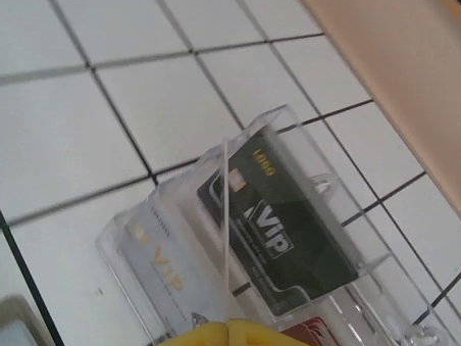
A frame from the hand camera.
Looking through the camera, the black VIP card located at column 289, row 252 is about 205mm away.
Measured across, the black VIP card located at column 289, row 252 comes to 54mm.
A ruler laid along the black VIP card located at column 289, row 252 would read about 84mm.
